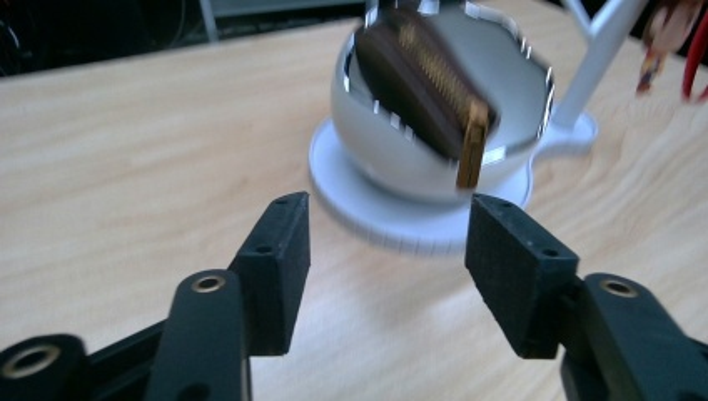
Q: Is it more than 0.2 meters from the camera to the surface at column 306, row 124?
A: Yes
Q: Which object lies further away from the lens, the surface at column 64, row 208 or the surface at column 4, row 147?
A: The surface at column 4, row 147
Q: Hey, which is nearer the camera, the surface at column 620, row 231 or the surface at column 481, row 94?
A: The surface at column 481, row 94
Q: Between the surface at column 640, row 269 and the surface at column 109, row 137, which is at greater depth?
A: The surface at column 109, row 137
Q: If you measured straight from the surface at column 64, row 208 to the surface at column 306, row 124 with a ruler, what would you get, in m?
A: About 0.187 meters
